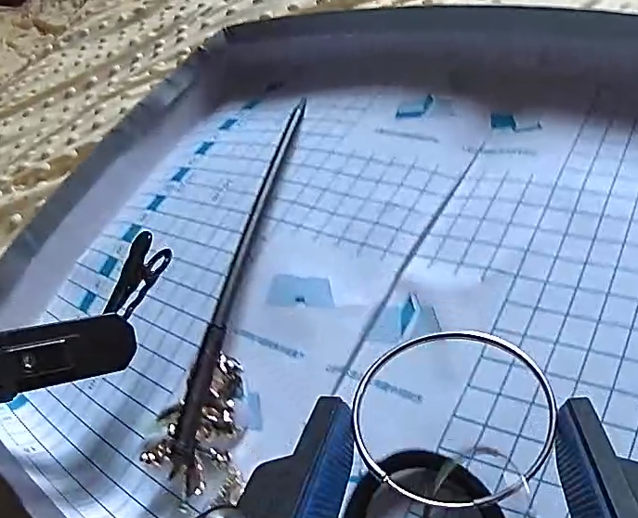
[INFO] farther from lens, the clip at (143,273) or point (499,276): the clip at (143,273)
[INFO] estimated depth of the long black hair stick at (234,262): 0.214 m
[INFO] point (529,12) depth value: 0.210 m
[INFO] point (322,327) camera distance: 0.185 m
[INFO] Euclidean distance the clip at (143,273) to point (86,33): 0.402 m
[INFO] depth at point (390,251): 0.196 m
